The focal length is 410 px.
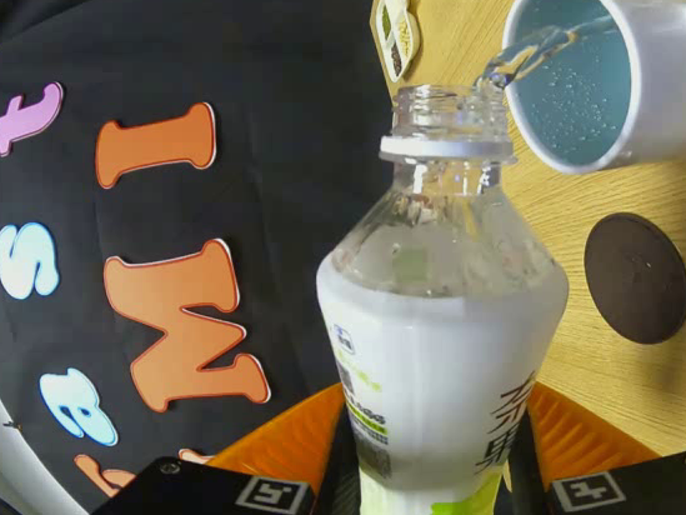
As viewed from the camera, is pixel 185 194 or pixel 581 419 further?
pixel 185 194

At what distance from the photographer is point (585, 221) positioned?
26.4cm

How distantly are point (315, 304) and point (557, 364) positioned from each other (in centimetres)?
44.4

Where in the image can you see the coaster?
(636, 278)

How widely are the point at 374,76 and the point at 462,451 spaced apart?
802 millimetres

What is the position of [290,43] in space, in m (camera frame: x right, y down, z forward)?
(-0.135, -0.507, 0.753)

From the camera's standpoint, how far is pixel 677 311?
7.43 inches

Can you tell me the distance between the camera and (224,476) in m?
0.08

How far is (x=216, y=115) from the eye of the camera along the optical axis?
0.75 meters

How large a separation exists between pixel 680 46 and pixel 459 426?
0.14 m

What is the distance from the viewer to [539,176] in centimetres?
30.9

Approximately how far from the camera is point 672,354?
20.2 centimetres

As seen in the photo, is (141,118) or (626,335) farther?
(141,118)

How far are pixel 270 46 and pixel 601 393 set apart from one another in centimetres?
88.7

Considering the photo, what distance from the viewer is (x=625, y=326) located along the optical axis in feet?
0.80

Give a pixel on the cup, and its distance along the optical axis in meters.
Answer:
[661,74], 0.076 meters

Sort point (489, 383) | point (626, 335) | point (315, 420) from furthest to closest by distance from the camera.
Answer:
1. point (626, 335)
2. point (315, 420)
3. point (489, 383)

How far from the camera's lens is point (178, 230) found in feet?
2.41

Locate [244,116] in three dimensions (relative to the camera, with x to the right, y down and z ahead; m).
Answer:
(-0.205, -0.305, 0.746)
